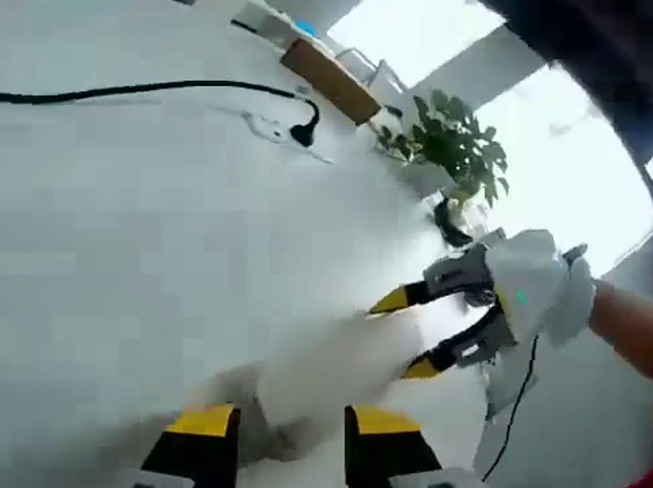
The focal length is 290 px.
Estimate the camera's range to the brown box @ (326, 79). approximately 68.7 centimetres
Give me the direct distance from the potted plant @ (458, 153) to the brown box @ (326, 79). approximately 46.0 centimetres
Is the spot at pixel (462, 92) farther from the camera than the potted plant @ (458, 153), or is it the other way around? the spot at pixel (462, 92)
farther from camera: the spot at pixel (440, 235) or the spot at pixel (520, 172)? the spot at pixel (520, 172)
